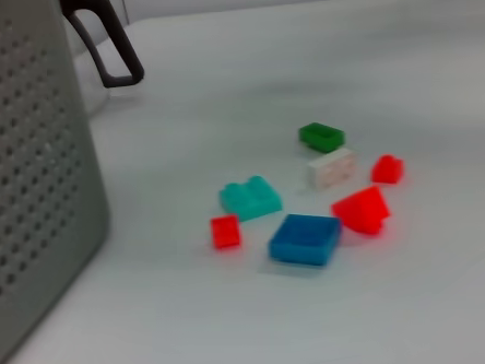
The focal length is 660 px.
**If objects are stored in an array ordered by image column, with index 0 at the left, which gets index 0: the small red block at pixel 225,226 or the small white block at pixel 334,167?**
the small red block

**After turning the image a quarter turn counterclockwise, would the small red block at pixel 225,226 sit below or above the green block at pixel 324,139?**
below

